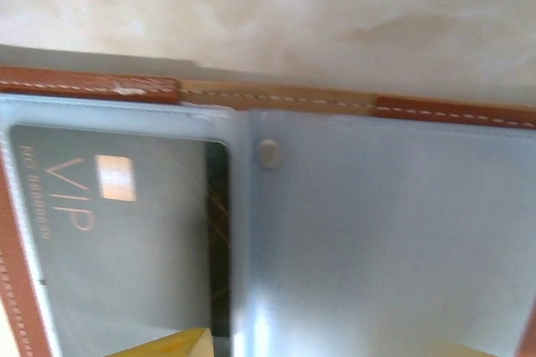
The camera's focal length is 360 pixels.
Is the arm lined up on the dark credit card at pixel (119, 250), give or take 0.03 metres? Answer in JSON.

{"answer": false}

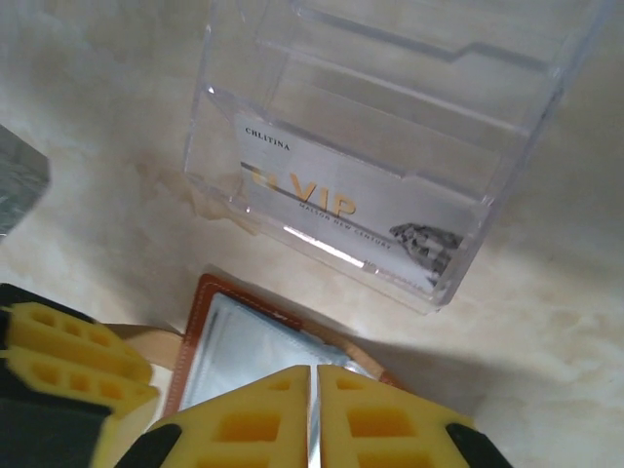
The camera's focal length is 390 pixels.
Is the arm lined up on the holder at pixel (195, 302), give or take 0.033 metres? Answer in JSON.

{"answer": false}

